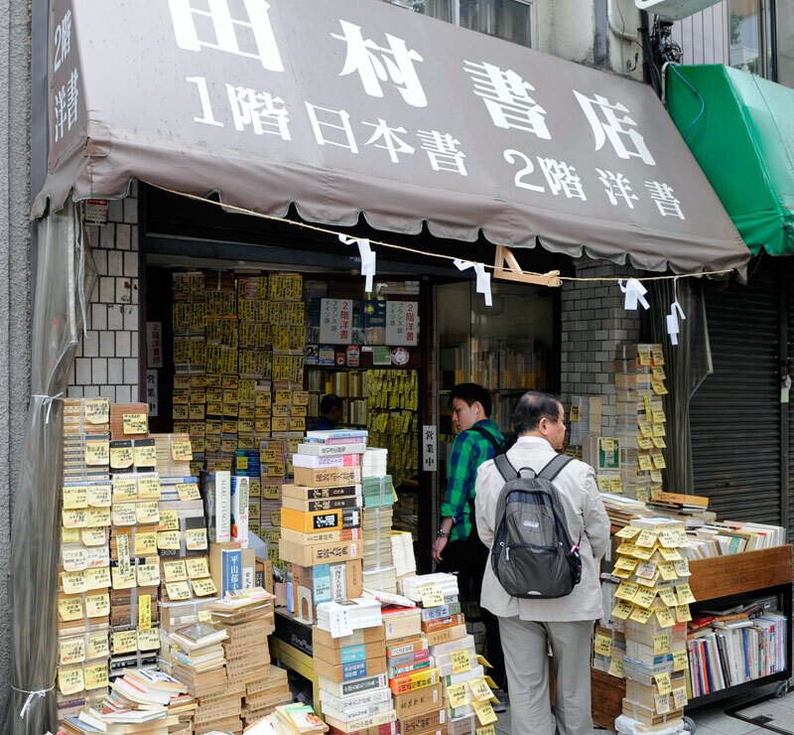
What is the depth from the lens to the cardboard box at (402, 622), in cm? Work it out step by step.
Edges: (384, 626), (421, 620)
Actual size across the view ≈ 22.4 cm
Size in the image = √((421 − 384)² + (626 − 620)²) = 37 px
Focal length ≈ 800 px
Depth = focal length × actual size / size in the image = 800 × 22.4 / 37 = 484.3 cm
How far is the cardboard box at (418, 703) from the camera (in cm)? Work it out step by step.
Edges: (394, 708), (443, 695)
Actual size across the view ≈ 29.4 cm
Size in the image = √((443 − 394)² + (708 − 695)²) = 51 px
Depth = focal length × actual size / size in the image = 800 × 29.4 / 51 = 461.2 cm
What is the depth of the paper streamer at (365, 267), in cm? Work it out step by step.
Edges: (340, 234), (370, 293)
Actual size across the view ≈ 38.9 cm
Size in the image = √((370 − 340)² + (293 − 234)²) = 66 px
Depth = focal length × actual size / size in the image = 800 × 38.9 / 66 = 471.5 cm
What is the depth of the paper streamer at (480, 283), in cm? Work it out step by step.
Edges: (454, 259), (491, 306)
Actual size across the view ≈ 39.4 cm
Size in the image = √((491 − 454)² + (306 − 259)²) = 60 px
Depth = focal length × actual size / size in the image = 800 × 39.4 / 60 = 525.3 cm
